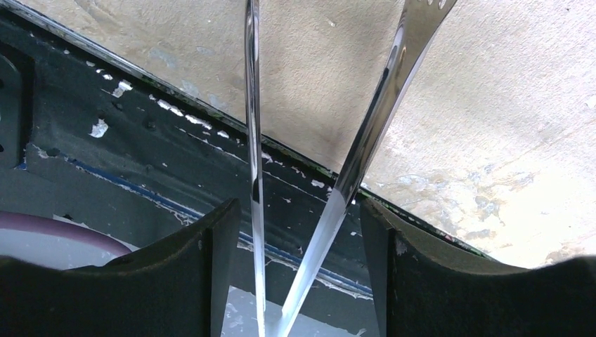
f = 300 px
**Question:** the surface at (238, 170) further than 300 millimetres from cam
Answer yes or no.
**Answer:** no

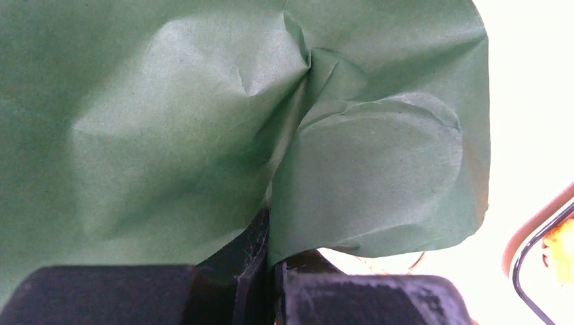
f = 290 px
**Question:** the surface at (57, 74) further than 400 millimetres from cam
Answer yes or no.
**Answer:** no

